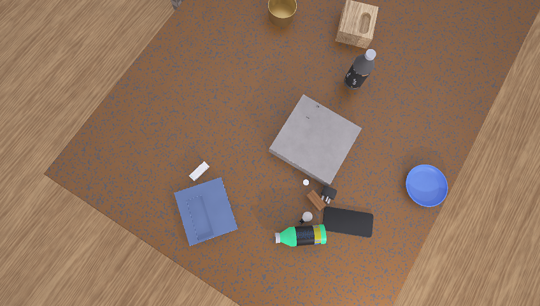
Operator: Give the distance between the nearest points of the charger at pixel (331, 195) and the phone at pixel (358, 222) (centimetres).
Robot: 0.8
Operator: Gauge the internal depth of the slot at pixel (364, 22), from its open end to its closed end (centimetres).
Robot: 1.9
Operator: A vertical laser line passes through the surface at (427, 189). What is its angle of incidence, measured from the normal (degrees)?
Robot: 0
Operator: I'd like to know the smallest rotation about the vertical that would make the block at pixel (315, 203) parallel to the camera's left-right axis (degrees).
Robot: 50
